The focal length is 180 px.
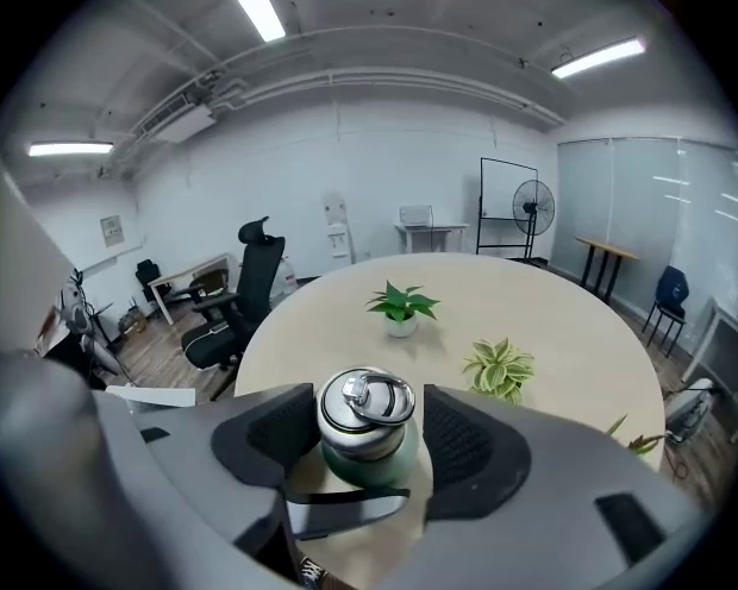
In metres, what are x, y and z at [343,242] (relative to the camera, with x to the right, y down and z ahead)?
(-0.340, -0.706, 2.333)

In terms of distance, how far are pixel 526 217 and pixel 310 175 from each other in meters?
3.144

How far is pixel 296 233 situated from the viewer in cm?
245.2

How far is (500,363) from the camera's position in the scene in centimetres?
16.2

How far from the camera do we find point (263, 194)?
7.108ft

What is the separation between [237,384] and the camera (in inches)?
9.84

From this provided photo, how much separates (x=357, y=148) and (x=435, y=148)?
1.085 meters

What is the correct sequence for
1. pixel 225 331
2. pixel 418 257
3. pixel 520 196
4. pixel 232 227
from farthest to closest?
pixel 232 227 > pixel 520 196 > pixel 225 331 > pixel 418 257

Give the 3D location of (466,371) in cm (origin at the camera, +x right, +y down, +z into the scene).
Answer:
(14.5, 11.4, 23.8)

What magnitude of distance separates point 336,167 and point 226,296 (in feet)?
7.299

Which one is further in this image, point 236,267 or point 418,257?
point 236,267

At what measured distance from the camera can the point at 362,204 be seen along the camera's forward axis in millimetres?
2347

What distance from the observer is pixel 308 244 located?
2.534 metres

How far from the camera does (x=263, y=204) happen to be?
222.4 cm

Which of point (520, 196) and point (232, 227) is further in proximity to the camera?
point (232, 227)

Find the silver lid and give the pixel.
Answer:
(367,400)

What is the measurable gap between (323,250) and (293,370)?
2.503 metres

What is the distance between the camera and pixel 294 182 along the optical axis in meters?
2.151
